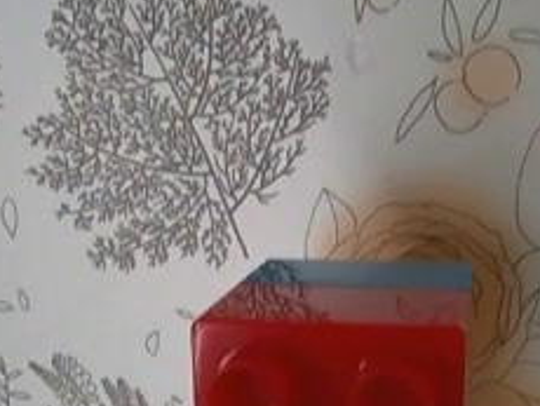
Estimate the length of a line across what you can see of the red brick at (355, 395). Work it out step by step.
Physical size ≈ 3.0 cm
Edges: (193, 389), (465, 400)
Size in the image = √((465 − 193)² + (400 − 389)²) = 272 px
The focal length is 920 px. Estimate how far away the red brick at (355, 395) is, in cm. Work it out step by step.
Distance from the camera = focal length × physical size / size in the image = 920 × 3.0 / 272 = 10.1 cm
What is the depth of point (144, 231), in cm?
18.7
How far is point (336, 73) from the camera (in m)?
0.173
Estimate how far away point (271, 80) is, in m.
0.176
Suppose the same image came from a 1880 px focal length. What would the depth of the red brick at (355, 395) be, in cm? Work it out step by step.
Distance from the camera = focal length × physical size / size in the image = 1880 × 3.0 / 272 = 20.7 cm
